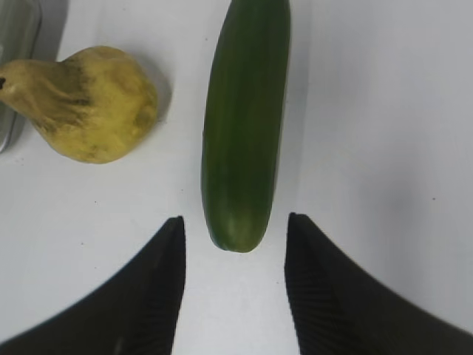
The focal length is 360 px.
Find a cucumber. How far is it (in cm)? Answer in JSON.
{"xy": [243, 122], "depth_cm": 20.7}
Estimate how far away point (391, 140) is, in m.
0.24
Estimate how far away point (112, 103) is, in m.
0.20
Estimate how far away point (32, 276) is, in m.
0.25
